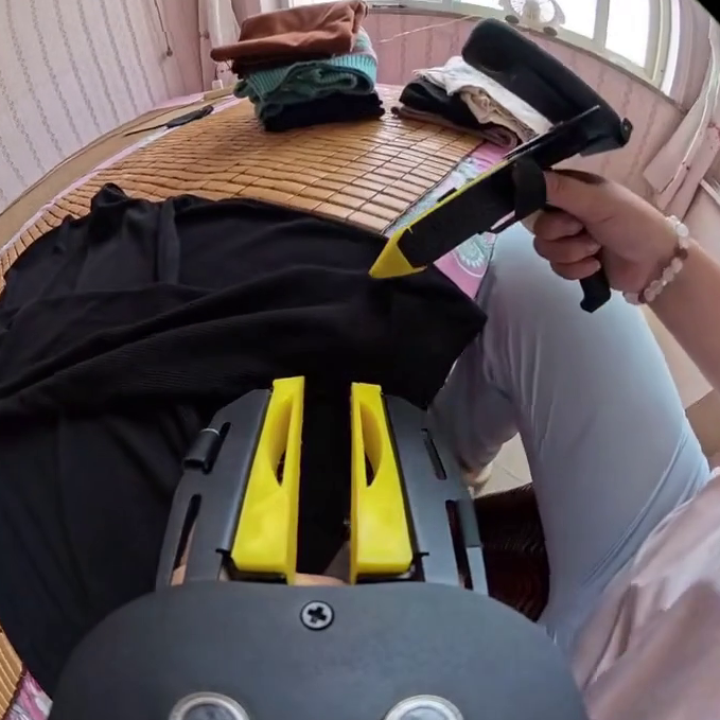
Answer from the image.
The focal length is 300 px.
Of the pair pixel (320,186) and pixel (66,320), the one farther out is pixel (320,186).
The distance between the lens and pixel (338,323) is 8.4 in.
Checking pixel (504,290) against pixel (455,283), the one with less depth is pixel (455,283).
